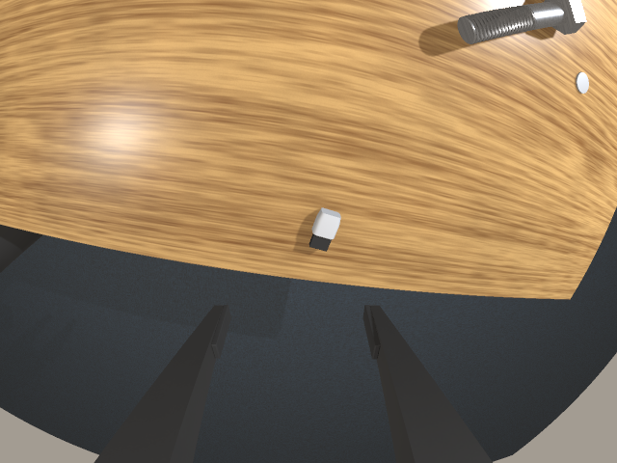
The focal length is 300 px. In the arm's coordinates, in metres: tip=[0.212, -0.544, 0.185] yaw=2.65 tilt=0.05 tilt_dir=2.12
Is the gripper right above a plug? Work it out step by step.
Plug: at (324, 229)
Going straight down, the gripper lands at: (294, 225)
Error right in the picture ≈ 0.021 m
Error up in the picture ≈ 0.002 m
Picture right, in the arm's axes = (cos(yaw), sin(yaw)) = (cos(2.65), sin(2.65)) = (-0.882, 0.472)
Picture up, in the arm's axes = (-sin(yaw), cos(yaw)) = (-0.472, -0.882)
Move = error right * picture right + error up * picture up = 0.021 * (-0.882, 0.472) + 0.002 * (-0.472, -0.882) = (-0.019, 0.008) m
Target = tip + move = (0.212, -0.544) + (-0.019, 0.008) = (0.193, -0.536) m
Length of the move = sqrt((-0.019)^2 + 0.008^2) = 0.021 m
Lined up (within 0.02 m)? 0.021 >= 0.02, so no
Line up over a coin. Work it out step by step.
Coin: at (582, 82)
Going straight down, the gripper lands at: (294, 225)
Error right in the picture ≈ 0.252 m
Error up in the picture ≈ 0.136 m
Picture right, in the arm's axes = (cos(yaw), sin(yaw)) = (cos(2.65), sin(2.65)) = (-0.882, 0.472)
Picture up, in the arm's axes = (-sin(yaw), cos(yaw)) = (-0.472, -0.882)
Move = error right * picture right + error up * picture up = 0.252 * (-0.882, 0.472) + 0.136 * (-0.472, -0.882) = (-0.286, -0.001) m
Target = tip + move = (0.212, -0.544) + (-0.286, -0.001) = (-0.074, -0.545) m
Length of the move = sqrt((-0.286)^2 + (-0.001)^2) = 0.286 m
Lined up before moving (within 0.02 m)? 0.286 >= 0.02, so no
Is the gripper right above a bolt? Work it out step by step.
Bolt: at (523, 20)
Going straight down, the gripper lands at: (294, 225)
Error right in the picture ≈ 0.150 m
Error up in the picture ≈ 0.160 m
Picture right, in the arm's axes = (cos(yaw), sin(yaw)) = (cos(2.65), sin(2.65)) = (-0.882, 0.472)
Picture up, in the arm's axes = (-sin(yaw), cos(yaw)) = (-0.472, -0.882)
Move = error right * picture right + error up * picture up = 0.150 * (-0.882, 0.472) + 0.160 * (-0.472, -0.882) = (-0.208, -0.070) m
Target = tip + move = (0.212, -0.544) + (-0.208, -0.070) = (0.004, -0.614) m
Length of the move = sqrt((-0.208)^2 + (-0.070)^2) = 0.219 m
Lined up (within 0.02 m)? 0.219 >= 0.02, so no
